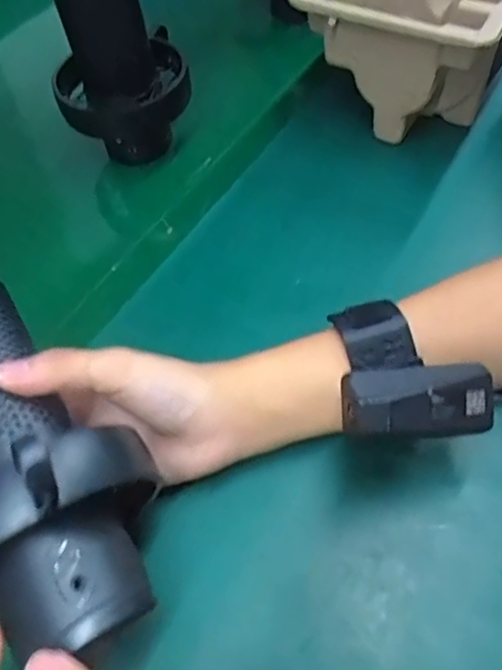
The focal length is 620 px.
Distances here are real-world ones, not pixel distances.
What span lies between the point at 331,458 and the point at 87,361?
13.6 cm

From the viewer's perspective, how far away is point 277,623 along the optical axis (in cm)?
30.2

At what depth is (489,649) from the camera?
291mm

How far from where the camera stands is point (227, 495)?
1.076 ft

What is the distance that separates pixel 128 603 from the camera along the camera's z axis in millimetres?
247

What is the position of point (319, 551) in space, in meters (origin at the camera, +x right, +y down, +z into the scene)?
(0.034, 0.105, 0.315)

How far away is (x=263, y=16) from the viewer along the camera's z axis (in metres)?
0.58

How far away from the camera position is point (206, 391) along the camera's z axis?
0.30 m

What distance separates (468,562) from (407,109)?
298 millimetres

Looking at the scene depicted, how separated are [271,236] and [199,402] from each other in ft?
0.73

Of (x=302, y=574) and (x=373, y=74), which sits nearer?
(x=302, y=574)

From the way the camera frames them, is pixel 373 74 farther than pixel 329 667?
Yes

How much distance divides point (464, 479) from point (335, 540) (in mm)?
75

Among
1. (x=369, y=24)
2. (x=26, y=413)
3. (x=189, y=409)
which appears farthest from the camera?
(x=369, y=24)

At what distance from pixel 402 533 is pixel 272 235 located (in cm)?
25.6

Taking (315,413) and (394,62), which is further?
(394,62)

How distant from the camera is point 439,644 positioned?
0.29 metres

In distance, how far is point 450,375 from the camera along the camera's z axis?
288 mm

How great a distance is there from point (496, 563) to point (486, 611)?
0.072 feet

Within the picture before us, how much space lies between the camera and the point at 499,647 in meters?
0.29

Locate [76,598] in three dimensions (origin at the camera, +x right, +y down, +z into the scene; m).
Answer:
(-0.063, 0.095, 0.240)

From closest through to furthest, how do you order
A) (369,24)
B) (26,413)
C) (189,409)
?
(26,413) < (189,409) < (369,24)

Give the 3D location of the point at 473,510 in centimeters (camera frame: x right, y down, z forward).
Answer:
(11.4, 8.9, 32.1)
